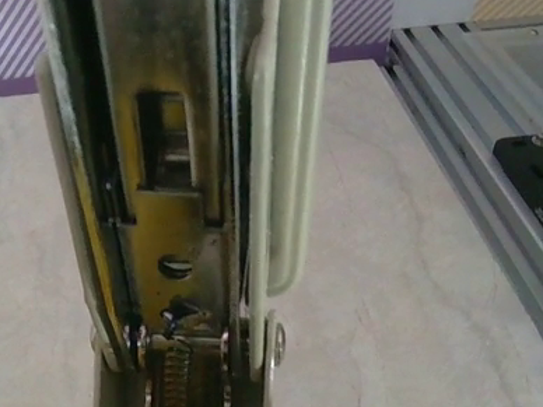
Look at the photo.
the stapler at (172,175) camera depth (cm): 6.9
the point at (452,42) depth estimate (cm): 60.0
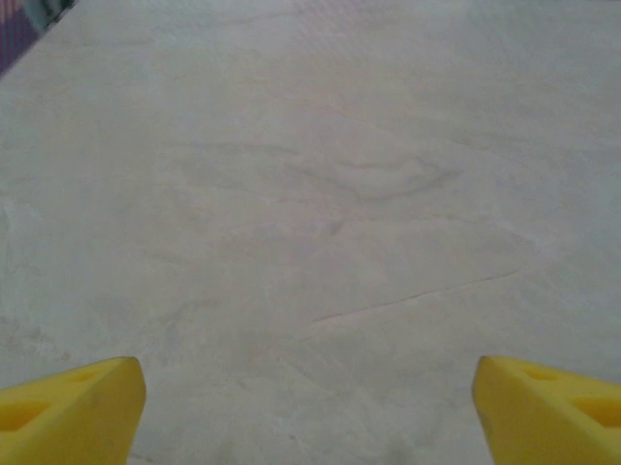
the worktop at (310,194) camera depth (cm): 21.4
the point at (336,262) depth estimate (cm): 18.8
